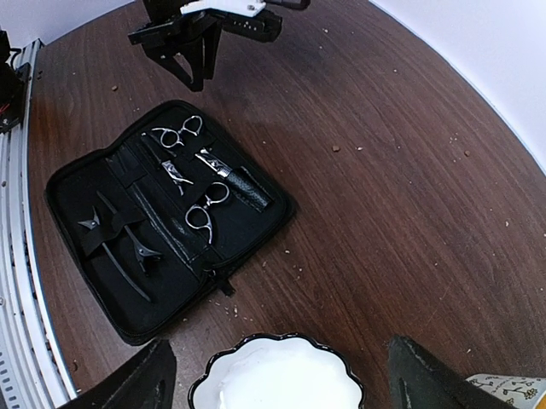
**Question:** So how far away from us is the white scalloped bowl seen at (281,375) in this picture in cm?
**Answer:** About 20.9 centimeters.

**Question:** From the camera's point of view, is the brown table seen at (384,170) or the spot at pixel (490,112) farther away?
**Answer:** The spot at pixel (490,112).

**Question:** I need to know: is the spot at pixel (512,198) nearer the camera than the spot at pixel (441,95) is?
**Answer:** Yes.

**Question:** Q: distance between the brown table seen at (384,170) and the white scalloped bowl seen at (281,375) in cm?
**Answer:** About 24.2 centimeters.

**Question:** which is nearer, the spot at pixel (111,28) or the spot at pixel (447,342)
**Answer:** The spot at pixel (447,342).

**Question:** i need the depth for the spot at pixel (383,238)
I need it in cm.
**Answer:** About 28.6 centimeters.

